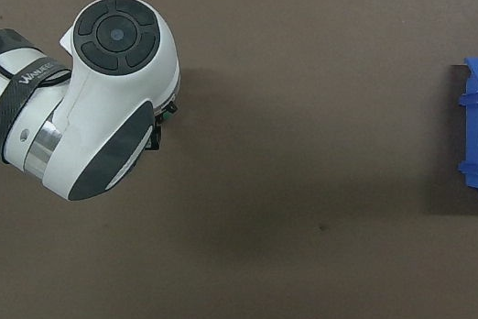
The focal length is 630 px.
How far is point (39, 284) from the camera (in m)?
0.83
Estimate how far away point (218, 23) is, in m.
0.86
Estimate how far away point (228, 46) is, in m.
0.85
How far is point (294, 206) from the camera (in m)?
0.84
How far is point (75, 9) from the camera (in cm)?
86.8
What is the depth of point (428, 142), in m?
0.85
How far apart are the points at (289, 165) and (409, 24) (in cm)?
25.5
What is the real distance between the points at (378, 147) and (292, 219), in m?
0.15
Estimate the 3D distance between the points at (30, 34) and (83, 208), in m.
0.25
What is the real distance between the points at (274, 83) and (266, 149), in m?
0.09
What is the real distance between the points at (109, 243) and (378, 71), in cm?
42.9
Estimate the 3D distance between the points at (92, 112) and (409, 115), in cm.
50.0
